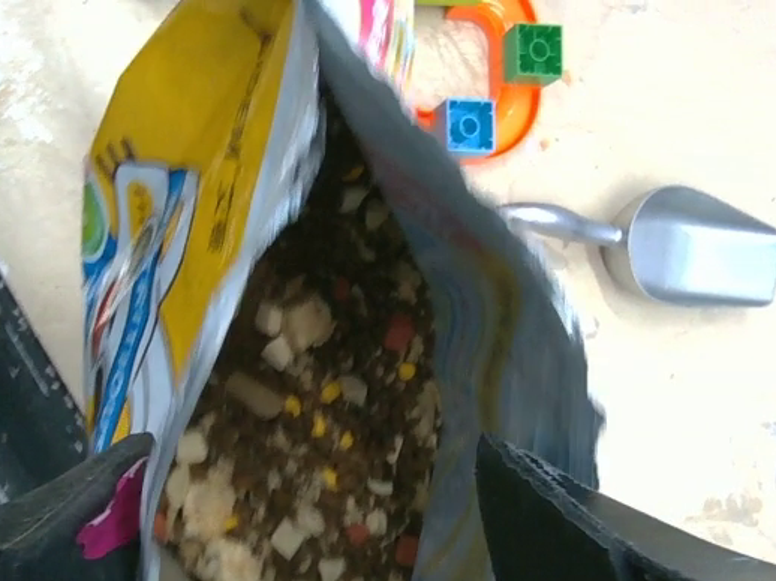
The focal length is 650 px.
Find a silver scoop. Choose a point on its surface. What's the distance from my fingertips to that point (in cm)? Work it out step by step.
Where the fingertips would meet: pixel (313, 483), depth ≈ 14.8 cm
Silver scoop: pixel (691, 253), depth ≈ 46.5 cm
Ahead = object depth - fingertip depth = 46.5 - 14.8 = 31.7 cm
Right of the fingertips ≈ 26.7 cm
Down from the fingertips ≈ -10.9 cm
Distance = √(ahead² + right² + down²) = √(31.7² + 26.7² + (-10.9)²) = 42.9 cm
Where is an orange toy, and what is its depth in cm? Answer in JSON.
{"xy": [514, 111], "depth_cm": 43.4}
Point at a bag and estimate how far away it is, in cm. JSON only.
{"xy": [205, 156], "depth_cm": 17.0}
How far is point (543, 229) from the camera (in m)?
0.410
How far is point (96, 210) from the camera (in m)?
0.246
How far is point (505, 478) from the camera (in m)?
0.124
